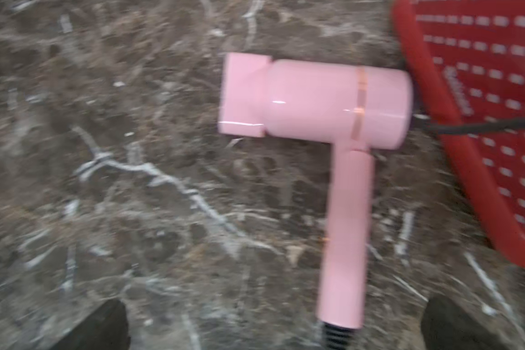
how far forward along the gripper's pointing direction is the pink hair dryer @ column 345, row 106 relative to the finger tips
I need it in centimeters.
Something like 17.2 centimeters.
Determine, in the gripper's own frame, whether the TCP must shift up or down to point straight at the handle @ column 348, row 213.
Move the gripper down.
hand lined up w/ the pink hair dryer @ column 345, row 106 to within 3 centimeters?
no
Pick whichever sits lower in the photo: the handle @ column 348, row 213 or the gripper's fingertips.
The gripper's fingertips are lower in the photo.
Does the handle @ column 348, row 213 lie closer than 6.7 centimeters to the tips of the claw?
no
